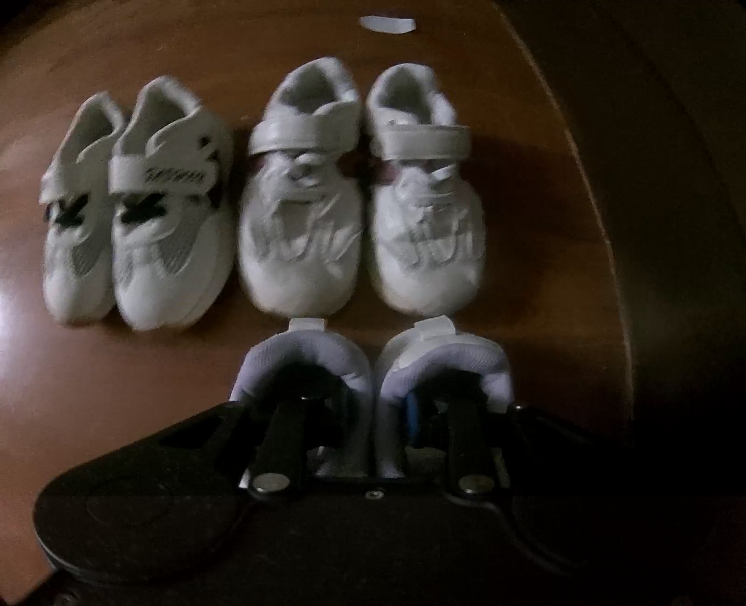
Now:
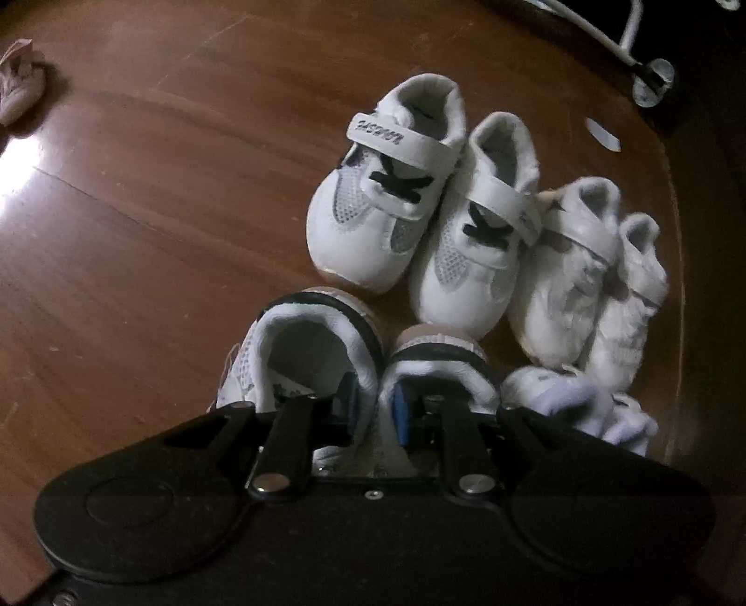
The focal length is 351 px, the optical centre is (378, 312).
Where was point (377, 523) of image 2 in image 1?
on the gripper
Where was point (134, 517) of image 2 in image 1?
on the gripper
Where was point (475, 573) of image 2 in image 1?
on the gripper
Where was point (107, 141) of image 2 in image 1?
out of view
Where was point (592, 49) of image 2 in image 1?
out of view
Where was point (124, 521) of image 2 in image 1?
on the gripper
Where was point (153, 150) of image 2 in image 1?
out of view
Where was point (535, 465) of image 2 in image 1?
on the gripper
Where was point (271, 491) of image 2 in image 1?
on the gripper
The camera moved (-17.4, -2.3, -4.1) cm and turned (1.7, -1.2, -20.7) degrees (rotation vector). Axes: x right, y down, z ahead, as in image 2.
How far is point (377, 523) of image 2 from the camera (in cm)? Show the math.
In image 1: it moves with the camera, so can't triangulate
Depth ≈ 5.1 cm
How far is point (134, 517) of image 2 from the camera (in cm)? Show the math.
In image 1: it moves with the camera, so can't triangulate
Depth ≈ 4.3 cm
